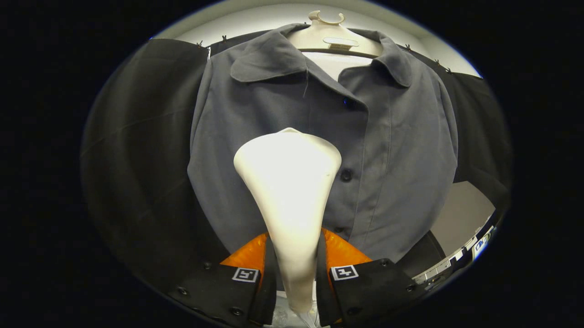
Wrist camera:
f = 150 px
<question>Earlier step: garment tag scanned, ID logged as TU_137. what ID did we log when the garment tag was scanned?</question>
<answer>The garment tag ID was logged as TU_137.</answer>
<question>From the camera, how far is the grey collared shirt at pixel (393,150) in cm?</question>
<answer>16.3</answer>
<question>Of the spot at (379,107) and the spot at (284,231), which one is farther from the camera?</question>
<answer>spot at (379,107)</answer>
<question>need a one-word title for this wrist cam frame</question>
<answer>Garment</answer>
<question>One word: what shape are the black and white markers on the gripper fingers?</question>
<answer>Square</answer>
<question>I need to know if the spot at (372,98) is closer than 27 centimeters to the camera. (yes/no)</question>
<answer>Yes</answer>
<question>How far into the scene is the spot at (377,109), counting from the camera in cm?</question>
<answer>15.5</answer>
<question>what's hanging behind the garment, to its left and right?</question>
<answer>dark fabric curtain</answer>
